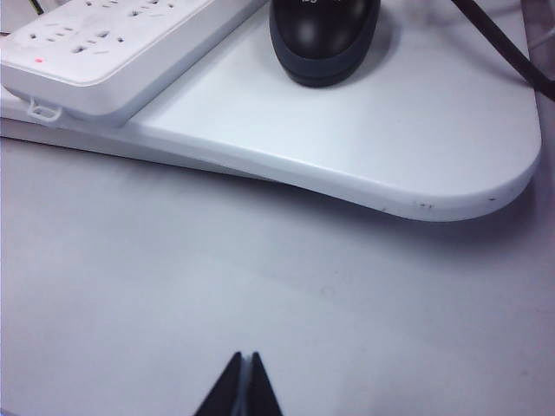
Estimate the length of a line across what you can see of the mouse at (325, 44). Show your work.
Real span: about 5.3 cm
Edges: (272, 44), (370, 44)
Span in pixels = 370 - 272 = 98 px
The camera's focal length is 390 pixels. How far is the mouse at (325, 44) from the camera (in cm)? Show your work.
Distance from the camera = focal length * real span / span in pixels = 390 * 5.3 / 98 = 21.1 cm
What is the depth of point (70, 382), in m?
0.172
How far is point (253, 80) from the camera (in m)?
0.218
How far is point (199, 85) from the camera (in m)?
0.219
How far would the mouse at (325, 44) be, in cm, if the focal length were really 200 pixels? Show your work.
Distance from the camera = focal length * real span / span in pixels = 200 * 5.3 / 98 = 10.8 cm
